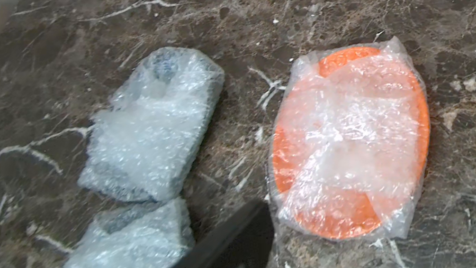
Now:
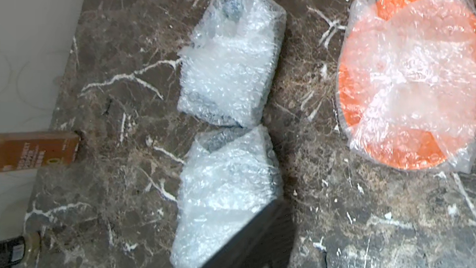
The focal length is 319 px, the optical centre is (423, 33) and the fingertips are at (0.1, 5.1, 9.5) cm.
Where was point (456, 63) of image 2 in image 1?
[394, 120]
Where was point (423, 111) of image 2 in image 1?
[358, 170]
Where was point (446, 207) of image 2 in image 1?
out of view
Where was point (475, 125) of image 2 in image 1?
[411, 183]
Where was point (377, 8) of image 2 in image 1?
[319, 67]
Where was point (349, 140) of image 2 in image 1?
[279, 209]
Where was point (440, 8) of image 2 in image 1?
[379, 66]
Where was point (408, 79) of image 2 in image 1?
[345, 137]
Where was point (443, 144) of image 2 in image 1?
[378, 207]
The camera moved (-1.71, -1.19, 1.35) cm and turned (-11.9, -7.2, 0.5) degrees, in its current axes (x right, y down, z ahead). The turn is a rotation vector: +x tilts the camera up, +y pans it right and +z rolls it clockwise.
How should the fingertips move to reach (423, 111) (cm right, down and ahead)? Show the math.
Match in image 1: (358, 170)
Lens distortion: small
Corrected for the turn = (358, 170) rotated by (11.9, 7.2, -0.5) degrees = (403, 96)
Shift in x = 403 - 423 = -20 px
Pixels from centre = 403 - 423 = -20 px
Depth = (focal length × move right - pixels from centre × move ahead) / shift = (319 × (-1.71) - (-20) × 1.35) / (-20) = (-545.49 - (-27)) / (-20) = -518.49 / (-20) = 25.9 cm
Right of the camera ≈ 0.0 cm
Down from the camera ≈ 5.9 cm
Offset = (right, down, depth) - fingertips = (0.0, 5.9, 25.9) - (0.1, 5.1, 9.5) = (-0.1, 0.8, 16.4) cm
Would the fingertips close on that exact spot? no
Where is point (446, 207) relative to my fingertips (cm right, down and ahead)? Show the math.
Match in image 1: out of view, so can't triangulate
Estimated depth ≈ 27.0 cm
Right of the camera ≈ 2.0 cm
Down from the camera ≈ 13.7 cm
Offset = (right, down, depth) - fingertips = (2.0, 13.7, 27.0) - (0.1, 5.1, 9.5) = (1.9, 8.6, 17.5) cm
Would the fingertips close on that exact spot? no
